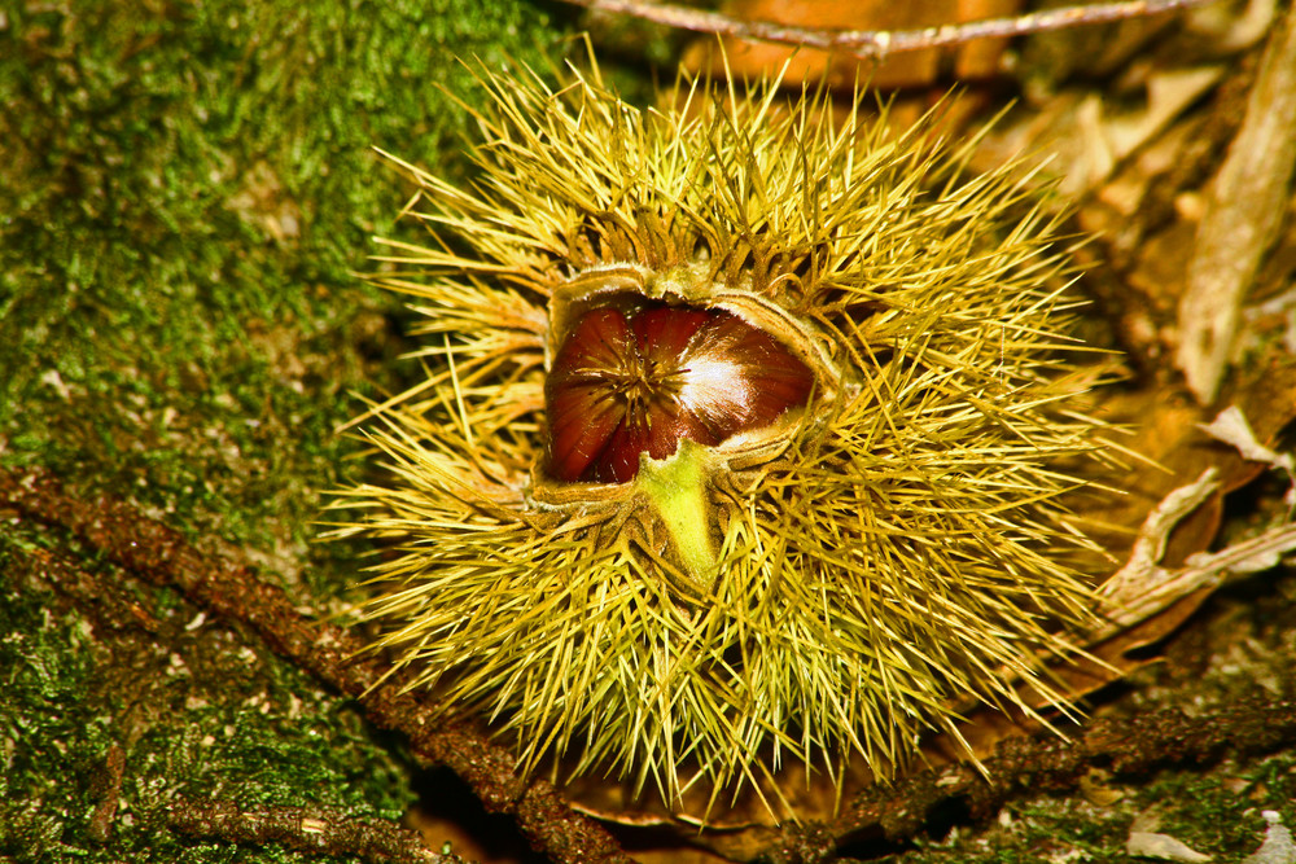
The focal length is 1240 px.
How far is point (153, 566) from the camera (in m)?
0.130
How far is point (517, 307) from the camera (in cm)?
12.5
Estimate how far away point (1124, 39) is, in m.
0.144
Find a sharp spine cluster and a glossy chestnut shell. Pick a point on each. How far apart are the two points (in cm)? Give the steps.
Sharp spine cluster: pixel (751, 520), depth ≈ 10.7 cm
Glossy chestnut shell: pixel (661, 386), depth ≈ 11.0 cm
Gap across the image ≈ 1.4 cm
Depth gap = 11.0 - 10.7 = 0.3 cm
Straight-line distance = √(gap across the image² + depth gap²) = √(1.4² + 0.3²) = 1.4 cm
